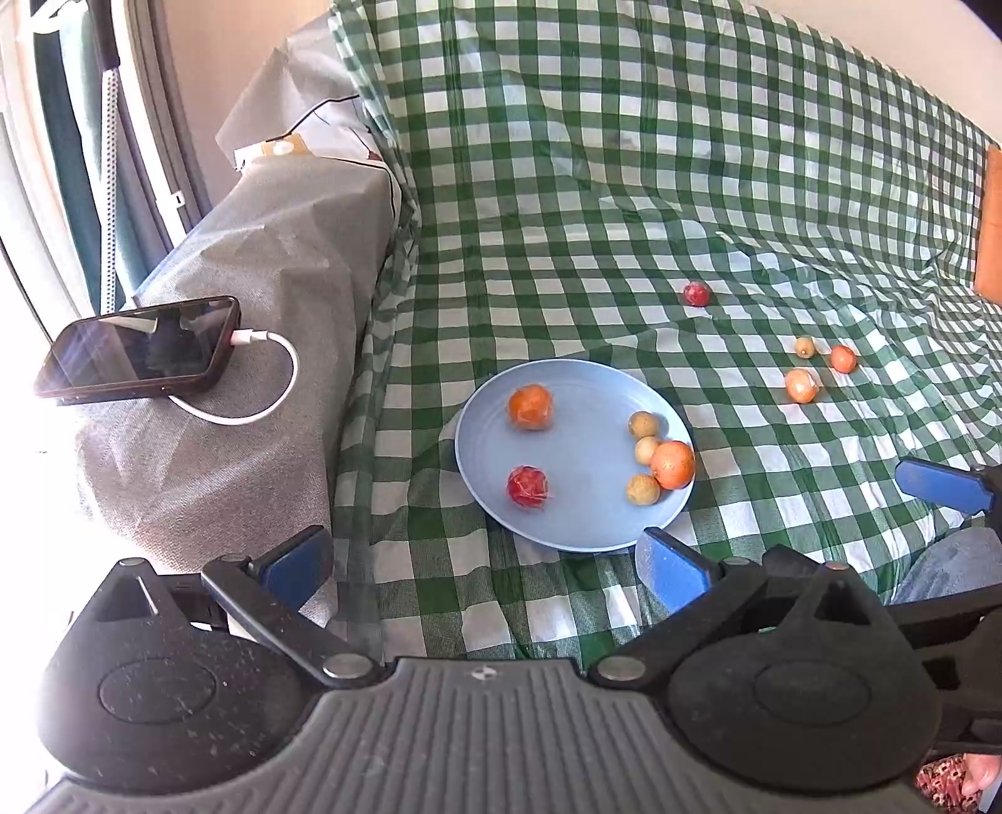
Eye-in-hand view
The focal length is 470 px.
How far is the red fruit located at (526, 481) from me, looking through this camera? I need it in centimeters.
It's roughly 34.1cm from the lens.
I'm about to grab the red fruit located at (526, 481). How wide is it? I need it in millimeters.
Best guess: 30mm.
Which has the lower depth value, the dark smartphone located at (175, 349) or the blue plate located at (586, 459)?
The dark smartphone sits closer.
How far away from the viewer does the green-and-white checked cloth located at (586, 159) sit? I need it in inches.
Roughly 23.9in.
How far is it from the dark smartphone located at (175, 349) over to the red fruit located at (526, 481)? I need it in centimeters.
25.7cm or so.
